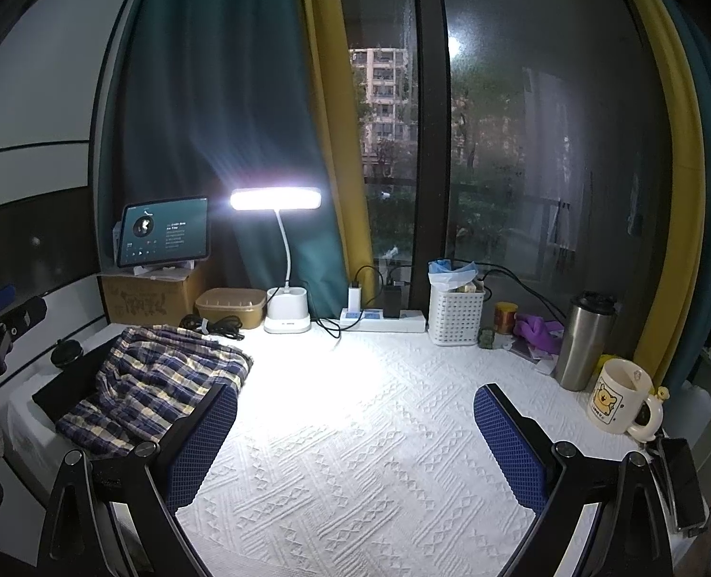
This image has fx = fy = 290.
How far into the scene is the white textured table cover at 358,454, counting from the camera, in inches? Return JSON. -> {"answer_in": 12.1}
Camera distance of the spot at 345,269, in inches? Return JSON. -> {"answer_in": 24.9}
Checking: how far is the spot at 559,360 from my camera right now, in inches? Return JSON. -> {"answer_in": 16.2}
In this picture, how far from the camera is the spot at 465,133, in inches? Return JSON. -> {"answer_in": 22.3}
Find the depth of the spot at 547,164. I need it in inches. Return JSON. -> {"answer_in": 21.3}
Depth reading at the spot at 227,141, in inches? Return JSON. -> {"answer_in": 21.2}
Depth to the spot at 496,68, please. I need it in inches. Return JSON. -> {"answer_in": 19.4}
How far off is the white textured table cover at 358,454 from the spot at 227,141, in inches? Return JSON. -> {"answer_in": 25.0}
